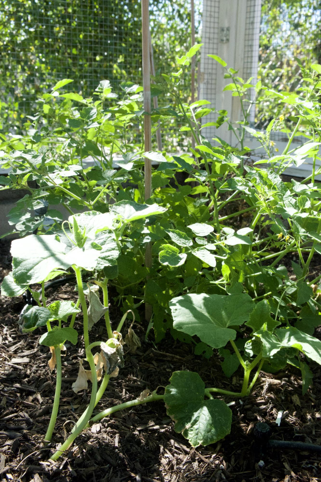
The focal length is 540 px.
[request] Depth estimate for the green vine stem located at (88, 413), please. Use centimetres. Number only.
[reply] 109.6
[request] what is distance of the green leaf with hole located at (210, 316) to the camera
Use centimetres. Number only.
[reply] 118.8
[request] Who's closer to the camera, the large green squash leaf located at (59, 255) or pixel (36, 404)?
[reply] large green squash leaf located at (59, 255)
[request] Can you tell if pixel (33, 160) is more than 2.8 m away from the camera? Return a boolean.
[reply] false
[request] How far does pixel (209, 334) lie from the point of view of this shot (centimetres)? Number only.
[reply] 110.0
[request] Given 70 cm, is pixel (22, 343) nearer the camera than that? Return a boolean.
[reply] false
